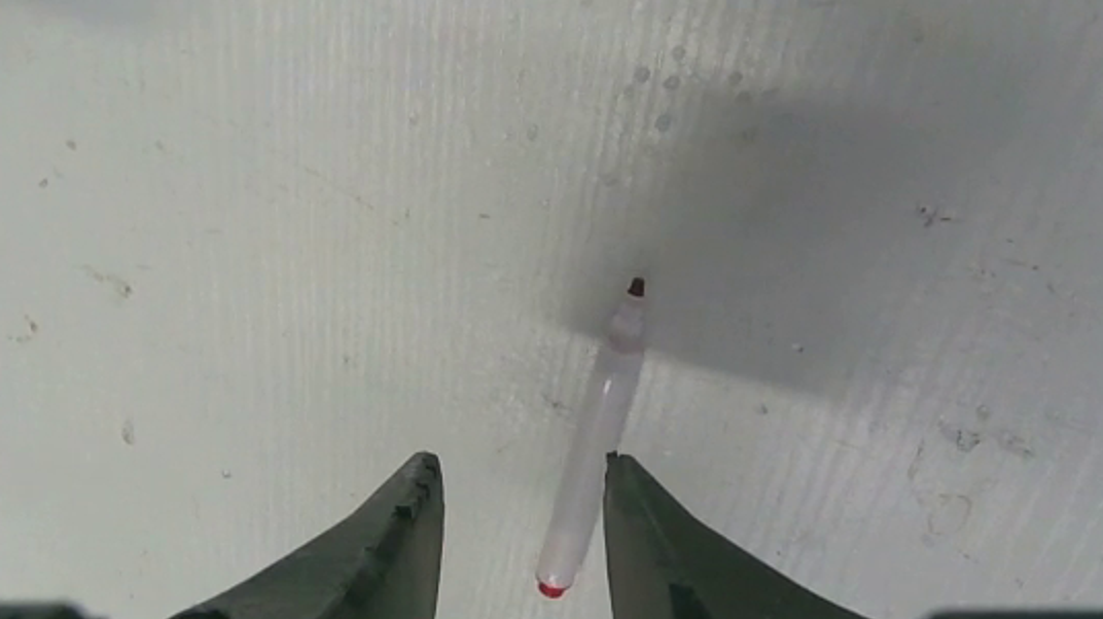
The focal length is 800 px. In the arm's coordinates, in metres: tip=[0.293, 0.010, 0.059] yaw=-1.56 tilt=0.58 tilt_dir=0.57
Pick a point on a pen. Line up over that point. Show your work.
Pen: at (618, 365)
Spot straight below the gripper: (584, 387)
Offset right in the picture ≈ 0.008 m
Offset up in the picture ≈ 0.007 m
Picture right, in the arm's axes = (cos(yaw), sin(yaw)) = (cos(-1.56), sin(-1.56)) = (0.011, -1.000)
Picture up, in the arm's axes = (-sin(yaw), cos(yaw)) = (1.000, 0.011)
Move = offset right · picture right + offset up · picture up = 0.008 · (0.011, -1.000) + 0.007 · (1.000, 0.011) = (0.007, -0.008) m
Goal = tip + move = (0.293, 0.010) + (0.007, -0.008) = (0.300, 0.002) m
Distance to move = √(0.007² + (-0.008)²) = 0.011 m
Lined up already (within 0.02 m)? 0.011 < 0.02, so yes
